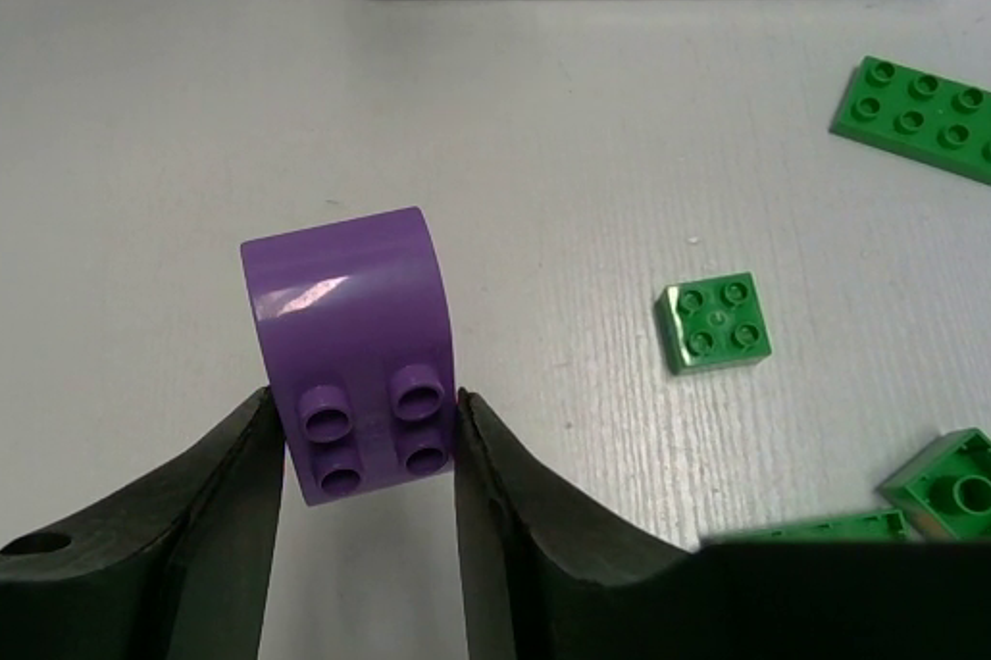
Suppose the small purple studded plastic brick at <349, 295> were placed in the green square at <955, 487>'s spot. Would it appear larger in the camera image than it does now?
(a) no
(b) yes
(a) no
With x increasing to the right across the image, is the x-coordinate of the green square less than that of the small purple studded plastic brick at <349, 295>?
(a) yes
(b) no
(b) no
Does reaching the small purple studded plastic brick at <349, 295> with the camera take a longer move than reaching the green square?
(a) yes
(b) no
(b) no
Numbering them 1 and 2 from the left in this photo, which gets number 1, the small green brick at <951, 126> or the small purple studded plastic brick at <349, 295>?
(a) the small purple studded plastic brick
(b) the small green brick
(a) the small purple studded plastic brick
